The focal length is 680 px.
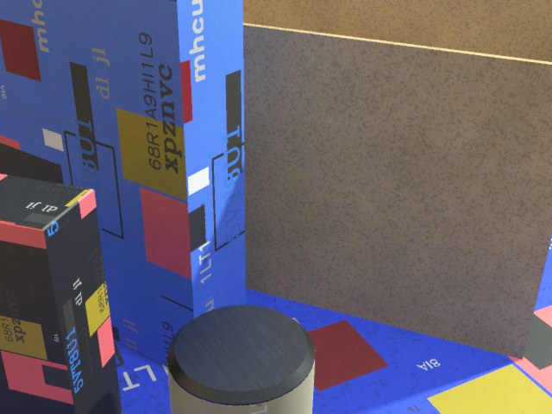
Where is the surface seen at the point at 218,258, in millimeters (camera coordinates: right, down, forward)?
(-38, 34, 450)

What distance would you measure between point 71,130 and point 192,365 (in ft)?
0.636

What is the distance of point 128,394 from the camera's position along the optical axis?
1.520ft

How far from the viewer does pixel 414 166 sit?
1.521ft

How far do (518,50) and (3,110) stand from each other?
46.1 centimetres

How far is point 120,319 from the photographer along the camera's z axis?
19.59 inches

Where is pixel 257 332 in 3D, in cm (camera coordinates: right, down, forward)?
(-0.9, 6.4, 34.9)

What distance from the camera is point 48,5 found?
40.9 cm

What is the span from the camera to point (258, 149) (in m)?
0.508

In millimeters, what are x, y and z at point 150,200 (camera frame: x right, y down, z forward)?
(-78, -4, 425)

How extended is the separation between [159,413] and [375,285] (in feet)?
0.605

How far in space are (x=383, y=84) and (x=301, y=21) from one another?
300 millimetres

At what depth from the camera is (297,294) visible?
553mm

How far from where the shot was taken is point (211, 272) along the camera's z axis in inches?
17.62

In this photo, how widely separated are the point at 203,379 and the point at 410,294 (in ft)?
0.769

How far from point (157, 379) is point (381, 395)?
156mm

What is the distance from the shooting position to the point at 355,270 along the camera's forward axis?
1.708 feet

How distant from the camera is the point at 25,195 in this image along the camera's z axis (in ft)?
1.022
